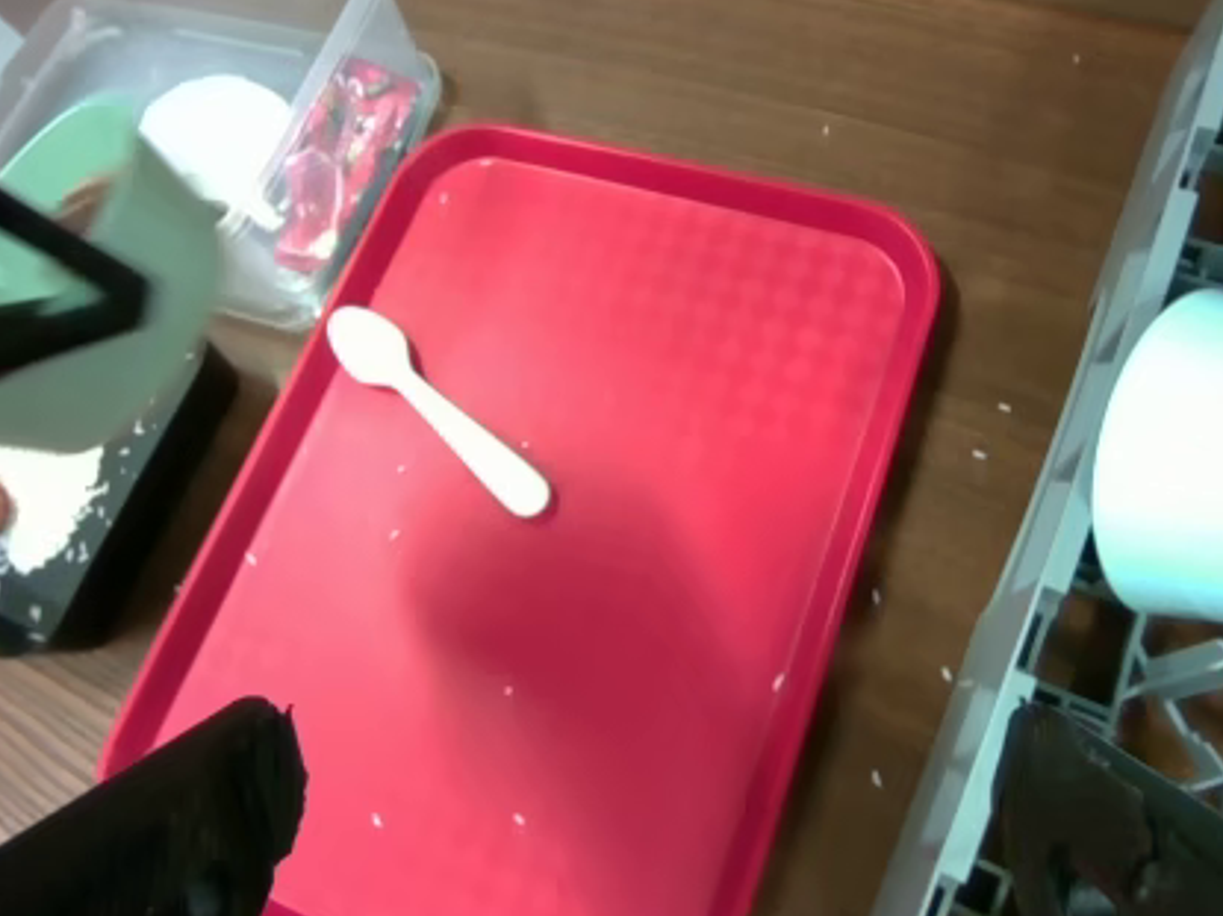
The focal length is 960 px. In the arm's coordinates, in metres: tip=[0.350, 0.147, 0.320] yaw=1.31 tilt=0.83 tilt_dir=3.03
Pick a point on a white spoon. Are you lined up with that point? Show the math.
White spoon: pixel (366, 340)
Spot straight below the gripper: (771, 781)
Offset right in the picture ≈ -0.199 m
Offset up in the picture ≈ 0.211 m
Picture right, in the arm's axes = (cos(yaw), sin(yaw)) = (cos(1.31), sin(1.31)) = (0.258, 0.966)
Picture up, in the arm's axes = (-sin(yaw), cos(yaw)) = (-0.966, 0.258)
Move = offset right × picture right + offset up × picture up = -0.199 × (0.258, 0.966) + 0.211 × (-0.966, 0.258) = (-0.255, -0.138) m
New position = tip + move = (0.350, 0.147) + (-0.255, -0.138) = (0.095, 0.009) m
Distance to move = √((-0.255)² + (-0.138)²) = 0.290 m
Lined up (within 0.02 m)? 0.290 ≥ 0.02, so no
